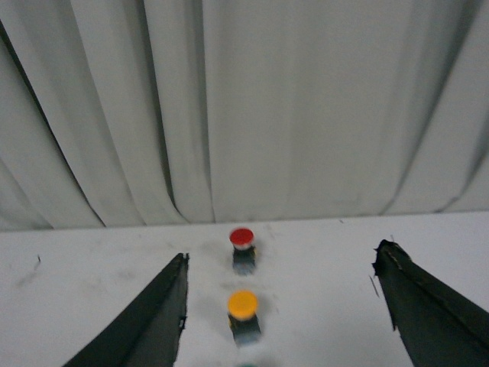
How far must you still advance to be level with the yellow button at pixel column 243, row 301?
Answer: 17.7 centimeters.
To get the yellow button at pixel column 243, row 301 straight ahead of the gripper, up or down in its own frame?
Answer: Down.
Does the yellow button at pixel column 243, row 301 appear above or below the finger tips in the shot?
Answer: Below.
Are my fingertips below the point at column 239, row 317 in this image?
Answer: No.
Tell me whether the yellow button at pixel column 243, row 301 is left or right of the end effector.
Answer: Left.
